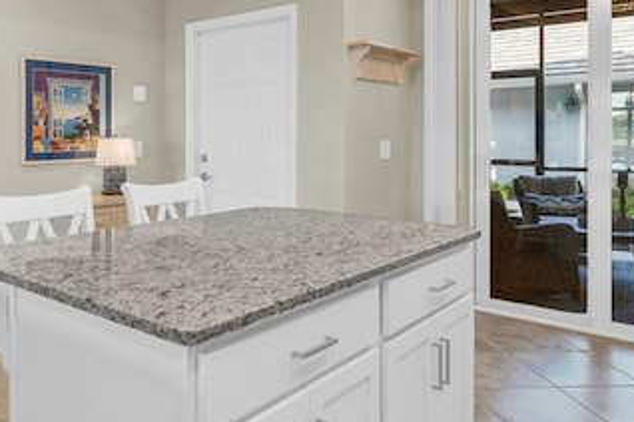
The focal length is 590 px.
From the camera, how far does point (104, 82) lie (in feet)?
13.0

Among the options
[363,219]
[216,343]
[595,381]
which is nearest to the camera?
[216,343]

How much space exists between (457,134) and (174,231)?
2.84 m

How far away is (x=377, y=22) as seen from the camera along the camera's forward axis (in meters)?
3.94

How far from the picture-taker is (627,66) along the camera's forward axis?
3.79 meters

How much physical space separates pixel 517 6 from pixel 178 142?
2558mm

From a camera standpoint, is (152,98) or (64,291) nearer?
(64,291)

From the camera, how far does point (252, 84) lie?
404 cm

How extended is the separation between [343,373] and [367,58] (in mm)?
2692

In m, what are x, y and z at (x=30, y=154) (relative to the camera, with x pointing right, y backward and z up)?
(-1.85, -3.55, 0.36)

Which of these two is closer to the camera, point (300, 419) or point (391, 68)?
point (300, 419)

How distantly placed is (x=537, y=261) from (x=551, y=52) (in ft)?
4.47

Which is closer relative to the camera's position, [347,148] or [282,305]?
[282,305]

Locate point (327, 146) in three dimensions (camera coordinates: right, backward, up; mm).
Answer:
(52, -3742, 416)

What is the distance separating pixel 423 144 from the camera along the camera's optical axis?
4.41 meters

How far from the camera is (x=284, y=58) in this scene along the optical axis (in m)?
3.87

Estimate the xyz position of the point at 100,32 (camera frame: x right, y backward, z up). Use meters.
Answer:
(-1.54, -3.89, 1.27)

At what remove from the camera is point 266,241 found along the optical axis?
72.8 inches

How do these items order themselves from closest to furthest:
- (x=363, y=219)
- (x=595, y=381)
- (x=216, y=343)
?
(x=216, y=343), (x=363, y=219), (x=595, y=381)

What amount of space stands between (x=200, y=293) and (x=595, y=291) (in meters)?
3.37

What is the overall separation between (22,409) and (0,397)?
1509 mm

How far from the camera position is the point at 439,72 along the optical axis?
4321 millimetres

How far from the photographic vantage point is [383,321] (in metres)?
1.64
